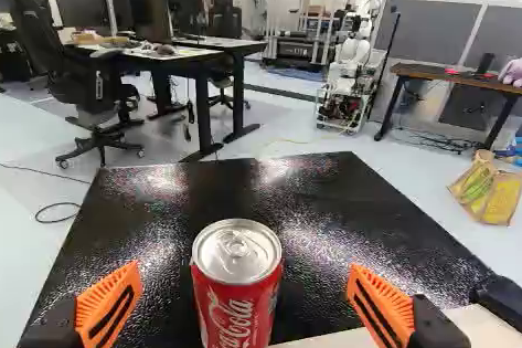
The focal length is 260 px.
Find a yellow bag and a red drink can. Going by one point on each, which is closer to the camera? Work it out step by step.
Yellow bag: pixel (487, 191), depth ~ 163.9 cm
Red drink can: pixel (236, 257), depth ~ 15.6 cm
Compare the depths: 15.6 < 163.9
Closer: red drink can
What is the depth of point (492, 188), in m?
1.60
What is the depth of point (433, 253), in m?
0.31
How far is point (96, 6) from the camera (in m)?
2.07
